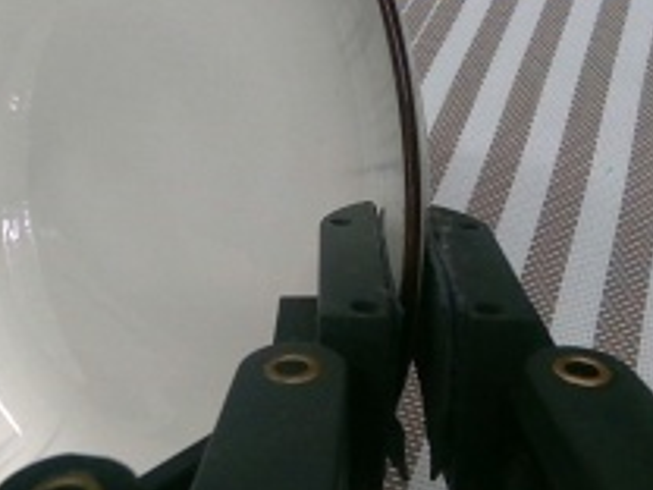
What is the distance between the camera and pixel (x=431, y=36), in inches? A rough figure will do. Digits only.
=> 11
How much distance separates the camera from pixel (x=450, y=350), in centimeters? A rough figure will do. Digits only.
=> 8
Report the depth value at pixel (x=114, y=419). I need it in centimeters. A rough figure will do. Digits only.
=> 17
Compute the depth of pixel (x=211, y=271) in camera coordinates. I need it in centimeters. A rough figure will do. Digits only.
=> 16
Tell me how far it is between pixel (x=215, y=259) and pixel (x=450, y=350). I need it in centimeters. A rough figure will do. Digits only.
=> 9
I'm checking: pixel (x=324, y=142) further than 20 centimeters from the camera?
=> No
